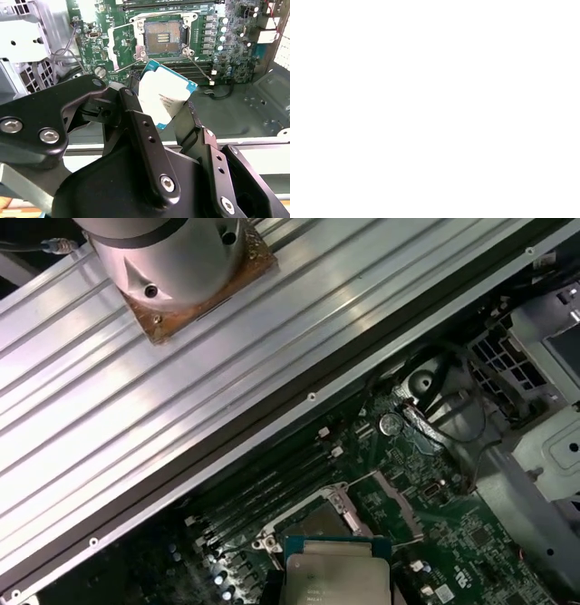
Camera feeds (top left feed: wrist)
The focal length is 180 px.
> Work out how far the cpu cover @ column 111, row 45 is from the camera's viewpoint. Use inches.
roughly 9.6 inches
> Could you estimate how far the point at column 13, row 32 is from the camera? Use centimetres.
roughly 20.8 centimetres
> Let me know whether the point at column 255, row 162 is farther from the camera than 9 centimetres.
yes
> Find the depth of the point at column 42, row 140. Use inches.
roughly 2.5 inches
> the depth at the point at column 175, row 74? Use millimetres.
roughly 144 millimetres
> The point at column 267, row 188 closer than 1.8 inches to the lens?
no
